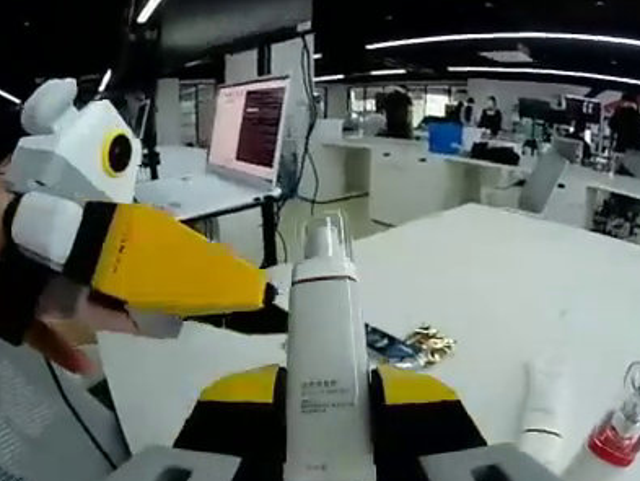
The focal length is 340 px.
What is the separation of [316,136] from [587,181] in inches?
111.88

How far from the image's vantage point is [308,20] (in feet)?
1.565

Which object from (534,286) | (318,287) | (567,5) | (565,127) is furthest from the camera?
(565,127)

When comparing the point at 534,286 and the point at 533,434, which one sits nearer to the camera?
the point at 533,434

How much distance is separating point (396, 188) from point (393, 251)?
7.721 ft

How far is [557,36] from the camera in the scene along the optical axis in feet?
11.046

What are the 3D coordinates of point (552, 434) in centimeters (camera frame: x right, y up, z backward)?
(21.3, -18.7, -22.9)

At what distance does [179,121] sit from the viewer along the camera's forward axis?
4731 mm

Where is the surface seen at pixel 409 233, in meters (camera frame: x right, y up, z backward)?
(0.230, 0.016, -0.867)

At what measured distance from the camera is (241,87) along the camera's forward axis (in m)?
0.781

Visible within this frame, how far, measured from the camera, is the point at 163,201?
663 mm

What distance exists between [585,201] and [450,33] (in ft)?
12.200

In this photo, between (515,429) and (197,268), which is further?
(515,429)

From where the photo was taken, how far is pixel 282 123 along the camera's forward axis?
0.669 m

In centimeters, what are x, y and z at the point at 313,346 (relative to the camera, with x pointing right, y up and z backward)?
(-0.2, -3.7, -11.7)

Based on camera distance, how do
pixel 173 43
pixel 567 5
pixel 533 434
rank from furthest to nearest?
pixel 567 5 → pixel 173 43 → pixel 533 434

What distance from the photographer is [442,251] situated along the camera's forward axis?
74.7cm

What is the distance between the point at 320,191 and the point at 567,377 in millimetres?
3727

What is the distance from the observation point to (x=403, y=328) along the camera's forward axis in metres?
0.477

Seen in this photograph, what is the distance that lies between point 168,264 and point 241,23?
64.9 centimetres

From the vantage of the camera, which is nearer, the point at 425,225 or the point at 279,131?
the point at 279,131

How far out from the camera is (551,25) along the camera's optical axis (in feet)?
10.467

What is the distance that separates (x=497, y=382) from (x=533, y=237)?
24.45 inches
